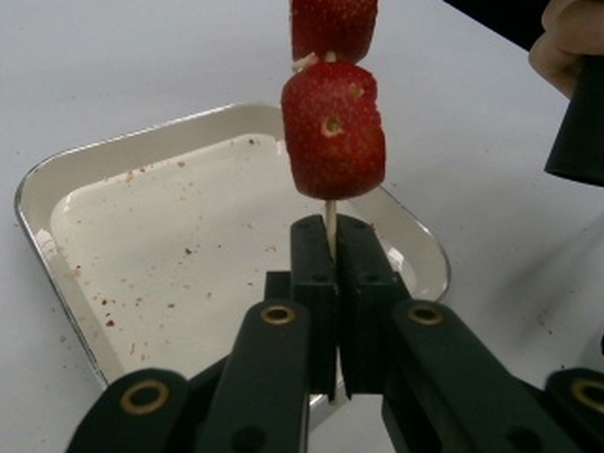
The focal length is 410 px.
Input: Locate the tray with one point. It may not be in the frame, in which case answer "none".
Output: (72, 193)
